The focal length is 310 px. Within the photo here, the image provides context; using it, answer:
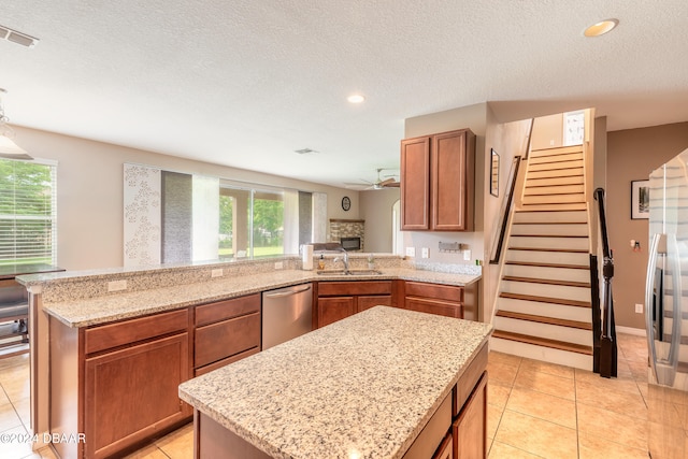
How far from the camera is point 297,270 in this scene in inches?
147

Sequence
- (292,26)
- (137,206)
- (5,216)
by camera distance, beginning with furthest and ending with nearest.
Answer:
(137,206) > (5,216) > (292,26)

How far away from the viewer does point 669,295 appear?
1.46m

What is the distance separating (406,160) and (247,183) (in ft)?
13.9

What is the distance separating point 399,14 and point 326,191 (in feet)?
22.7

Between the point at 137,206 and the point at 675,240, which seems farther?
the point at 137,206

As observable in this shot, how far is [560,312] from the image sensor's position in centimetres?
352

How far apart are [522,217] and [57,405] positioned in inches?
227

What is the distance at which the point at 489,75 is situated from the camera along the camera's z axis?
2582mm

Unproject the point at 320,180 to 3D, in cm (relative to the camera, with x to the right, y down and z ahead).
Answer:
(-59, -126, 790)

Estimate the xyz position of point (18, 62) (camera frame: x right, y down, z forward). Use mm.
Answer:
(-2437, -1249, 2328)

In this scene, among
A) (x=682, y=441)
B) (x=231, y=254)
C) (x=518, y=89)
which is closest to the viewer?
(x=682, y=441)

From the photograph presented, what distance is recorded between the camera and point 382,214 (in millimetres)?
9617

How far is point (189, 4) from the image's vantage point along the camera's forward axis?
1.75m

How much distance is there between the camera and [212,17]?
1857mm

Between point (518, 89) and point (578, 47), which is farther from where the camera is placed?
point (518, 89)

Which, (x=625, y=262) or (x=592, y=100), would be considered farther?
(x=625, y=262)

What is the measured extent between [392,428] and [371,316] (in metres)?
1.00

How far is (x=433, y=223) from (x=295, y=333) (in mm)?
1815

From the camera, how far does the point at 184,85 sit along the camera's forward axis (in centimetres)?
272

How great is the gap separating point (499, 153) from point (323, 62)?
2704 millimetres

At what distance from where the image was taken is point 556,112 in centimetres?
343

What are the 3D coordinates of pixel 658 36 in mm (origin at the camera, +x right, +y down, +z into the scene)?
(2066, -1271, 2041)
